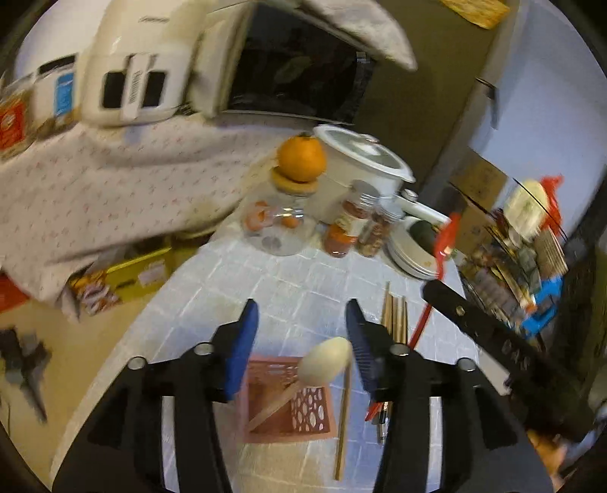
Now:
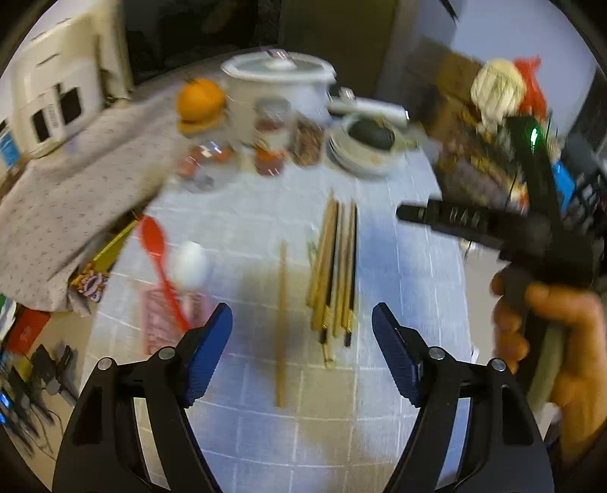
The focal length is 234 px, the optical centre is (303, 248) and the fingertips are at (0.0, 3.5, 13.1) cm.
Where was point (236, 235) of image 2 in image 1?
[305, 309]
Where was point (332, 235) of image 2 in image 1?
[390, 326]
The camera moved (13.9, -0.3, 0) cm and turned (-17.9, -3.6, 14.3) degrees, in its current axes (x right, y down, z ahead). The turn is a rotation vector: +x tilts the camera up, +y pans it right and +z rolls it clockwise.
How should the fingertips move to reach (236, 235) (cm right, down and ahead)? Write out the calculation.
Same point in image 1: (305, 309)
Lens distortion: small
Corrected for the turn = (305, 309) rotated by (17.9, 3.6, -14.3) degrees = (325, 231)
Parallax in x = 325 - 236 = 89 px
Pixels from centre = 325 - 303 = 22 px
Depth = (focal length * move right - pixels from centre * move ahead) / parallax = (234 * 13.9 - 22 * 0) / 89 = (3252.6 - 0) / 89 = 3252.6 / 89 = 36.5 cm
Right of the camera: about -10.8 cm
Down from the camera: about -2.1 cm
From the fingertips = (right, down, depth) - fingertips = (-10.8, -2.1, 36.5) - (0.0, 3.5, 13.1) = (-10.8, -5.6, 23.4) cm
Between the fingers? no
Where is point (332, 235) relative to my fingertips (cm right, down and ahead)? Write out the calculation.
Same point in image 1: (390, 326)
Lens distortion: too large to triangulate
Depth by eye: about 37.5 cm
Right of the camera = (x - centre x) * depth / focal length = (332 - 303) * 37.5 / 234 = 4.6 cm
Down from the camera = (y - centre y) * depth / focal length = (235 - 248) * 37.5 / 234 = -2.1 cm
From the fingertips = (right, down, depth) - fingertips = (4.6, -2.1, 37.5) - (0.0, 3.5, 13.1) = (4.6, -5.6, 24.4) cm
Between the fingers? no
